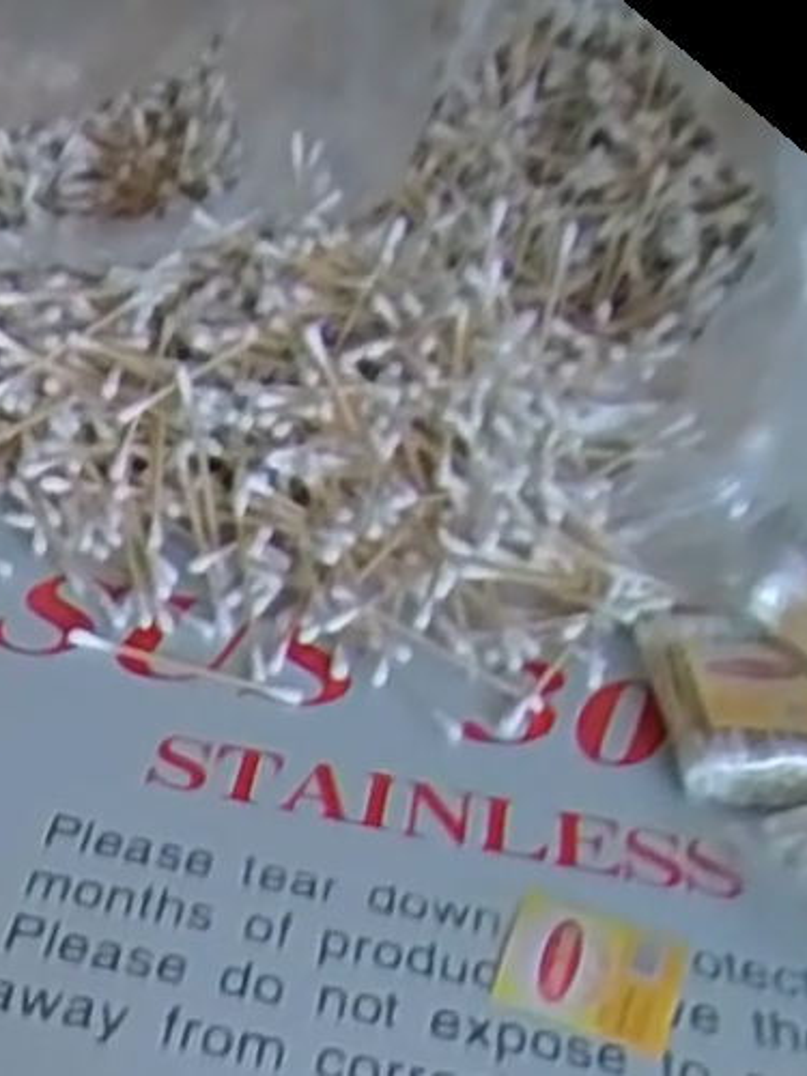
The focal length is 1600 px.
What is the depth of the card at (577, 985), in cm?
40.6
